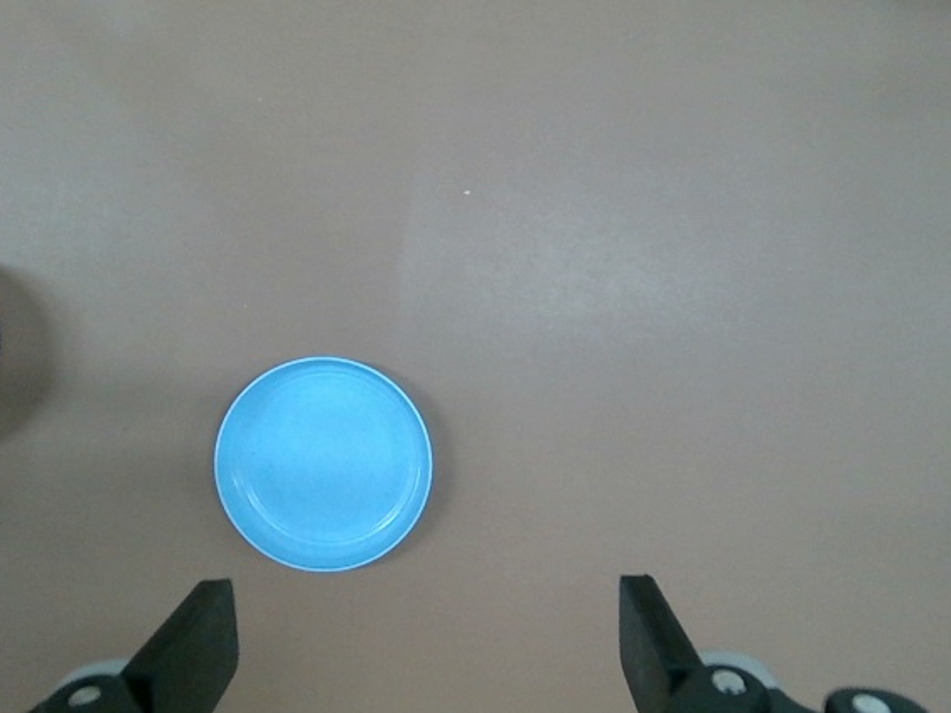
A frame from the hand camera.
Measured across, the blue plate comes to 7.7 in.
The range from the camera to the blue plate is 23.8 in.
